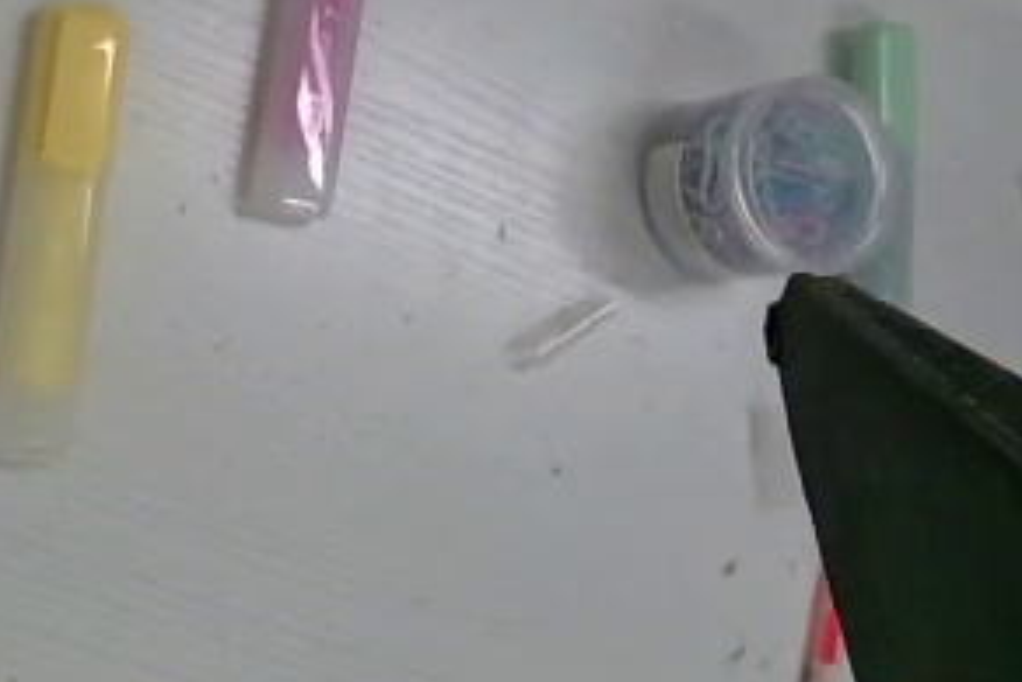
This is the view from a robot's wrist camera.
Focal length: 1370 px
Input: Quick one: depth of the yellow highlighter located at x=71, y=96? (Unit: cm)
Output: About 34.9 cm from the camera.
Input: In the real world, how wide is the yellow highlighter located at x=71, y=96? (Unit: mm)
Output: It's about 22 mm across.
